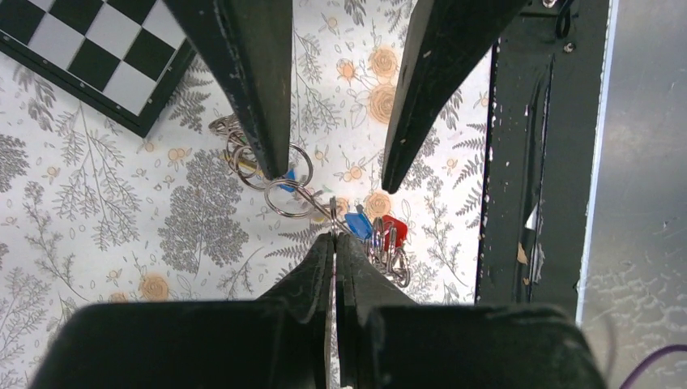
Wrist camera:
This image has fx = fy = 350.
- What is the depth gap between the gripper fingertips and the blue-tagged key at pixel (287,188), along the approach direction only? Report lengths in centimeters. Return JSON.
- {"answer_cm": 16}
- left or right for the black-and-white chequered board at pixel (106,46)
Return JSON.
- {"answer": "left"}
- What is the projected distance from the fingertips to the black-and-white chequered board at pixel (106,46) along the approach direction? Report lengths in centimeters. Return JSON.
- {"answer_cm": 22}
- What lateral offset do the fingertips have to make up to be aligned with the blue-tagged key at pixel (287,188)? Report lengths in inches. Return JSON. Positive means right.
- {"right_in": -2}
